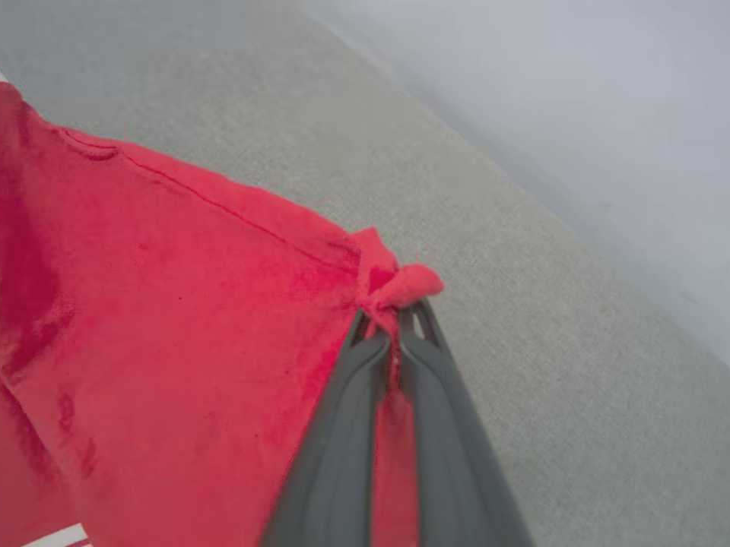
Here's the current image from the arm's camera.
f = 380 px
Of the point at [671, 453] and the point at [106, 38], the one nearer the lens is the point at [671, 453].
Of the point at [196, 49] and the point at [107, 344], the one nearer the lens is the point at [107, 344].
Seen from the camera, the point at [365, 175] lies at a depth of 34cm.
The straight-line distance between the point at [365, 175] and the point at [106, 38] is 29cm.
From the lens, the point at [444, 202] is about 34cm away.
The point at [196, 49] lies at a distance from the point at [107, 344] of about 31cm.
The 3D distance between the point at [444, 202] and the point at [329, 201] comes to 11cm.
